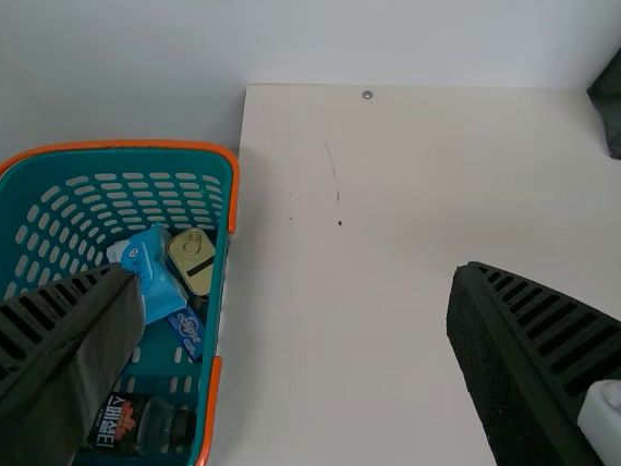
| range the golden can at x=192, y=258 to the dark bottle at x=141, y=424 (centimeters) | 21.3 |
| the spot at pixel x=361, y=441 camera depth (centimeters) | 39.4 |
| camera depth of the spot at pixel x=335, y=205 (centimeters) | 51.6 |
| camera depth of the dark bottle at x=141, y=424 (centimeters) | 47.1 |
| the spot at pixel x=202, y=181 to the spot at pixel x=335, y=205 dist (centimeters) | 17.3 |
